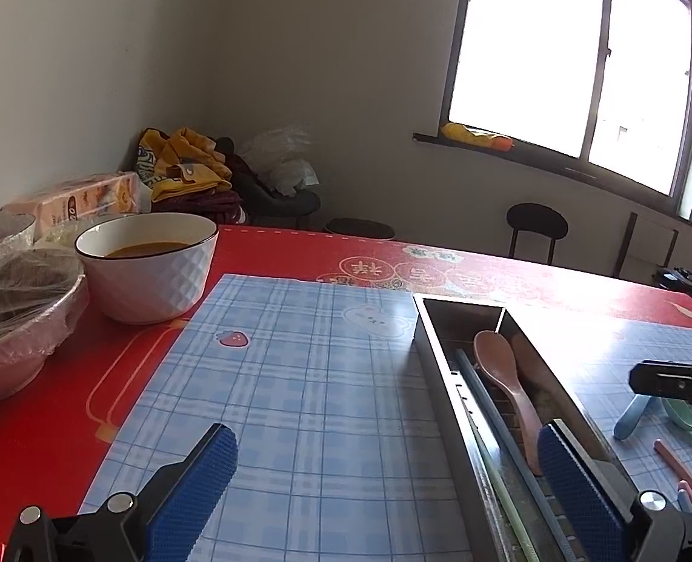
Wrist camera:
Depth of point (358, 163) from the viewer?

I'd estimate 125 centimeters.

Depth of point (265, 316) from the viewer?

I'd estimate 35 centimeters.

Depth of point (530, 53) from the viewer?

I'd estimate 119 centimeters.

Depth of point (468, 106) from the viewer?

I'd estimate 130 centimeters.

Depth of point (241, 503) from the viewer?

I'd estimate 16 centimeters.

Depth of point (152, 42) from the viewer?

I'd estimate 73 centimeters.

